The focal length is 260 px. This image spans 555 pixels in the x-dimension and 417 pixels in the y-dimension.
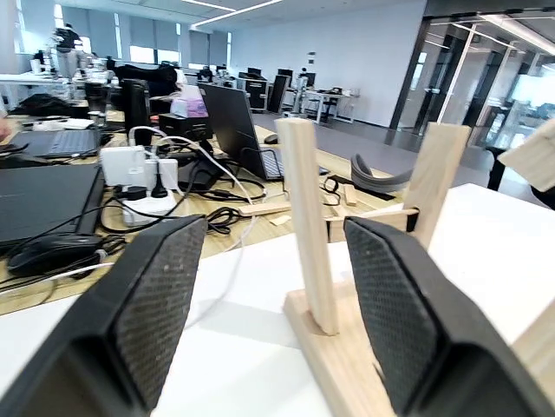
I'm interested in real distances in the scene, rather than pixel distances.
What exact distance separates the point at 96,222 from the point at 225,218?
0.22m

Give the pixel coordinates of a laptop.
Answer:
(243, 122)

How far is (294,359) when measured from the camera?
0.27 meters

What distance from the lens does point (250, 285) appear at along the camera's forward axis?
36.1 cm

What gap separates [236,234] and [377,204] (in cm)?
38.6

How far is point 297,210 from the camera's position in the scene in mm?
228

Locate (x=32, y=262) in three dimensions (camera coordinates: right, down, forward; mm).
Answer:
(-310, 61, 334)

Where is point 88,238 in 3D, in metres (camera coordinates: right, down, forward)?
(-0.271, 0.034, 0.381)

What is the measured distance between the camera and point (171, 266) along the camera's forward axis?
0.238ft

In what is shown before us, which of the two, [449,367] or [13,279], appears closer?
[449,367]

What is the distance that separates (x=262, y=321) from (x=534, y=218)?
2.508ft

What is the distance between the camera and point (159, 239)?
0.234 feet

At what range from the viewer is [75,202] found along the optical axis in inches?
19.15

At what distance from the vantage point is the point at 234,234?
1.586ft

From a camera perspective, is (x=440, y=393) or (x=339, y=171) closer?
(x=440, y=393)

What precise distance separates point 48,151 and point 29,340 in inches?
28.55

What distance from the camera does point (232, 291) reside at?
347mm

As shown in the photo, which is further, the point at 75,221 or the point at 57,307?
the point at 75,221
